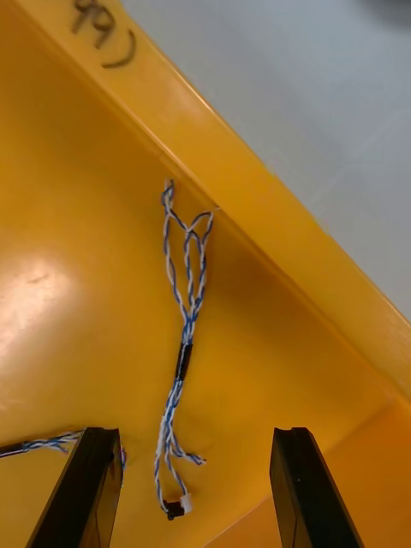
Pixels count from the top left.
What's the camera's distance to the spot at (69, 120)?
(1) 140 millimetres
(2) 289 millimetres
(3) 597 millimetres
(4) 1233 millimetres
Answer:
(1)
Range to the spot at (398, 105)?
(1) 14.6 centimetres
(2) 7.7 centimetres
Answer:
(1)
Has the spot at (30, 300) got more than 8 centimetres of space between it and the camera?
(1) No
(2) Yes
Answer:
(2)
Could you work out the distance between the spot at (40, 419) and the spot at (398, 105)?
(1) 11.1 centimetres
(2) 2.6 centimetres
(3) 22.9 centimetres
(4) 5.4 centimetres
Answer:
(3)
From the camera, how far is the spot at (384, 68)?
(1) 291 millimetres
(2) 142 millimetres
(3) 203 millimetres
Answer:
(2)
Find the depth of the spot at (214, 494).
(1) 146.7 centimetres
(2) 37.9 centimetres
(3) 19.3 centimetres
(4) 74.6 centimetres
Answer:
(3)
